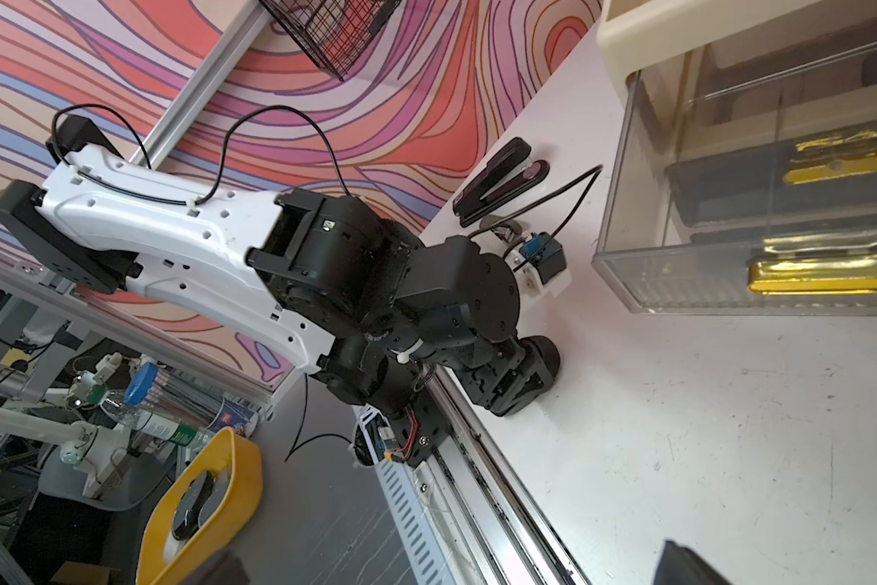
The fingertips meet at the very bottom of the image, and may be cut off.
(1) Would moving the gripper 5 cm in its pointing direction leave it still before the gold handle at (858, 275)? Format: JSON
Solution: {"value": true}
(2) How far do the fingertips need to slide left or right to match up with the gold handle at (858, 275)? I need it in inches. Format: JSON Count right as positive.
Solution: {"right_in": 6.6}
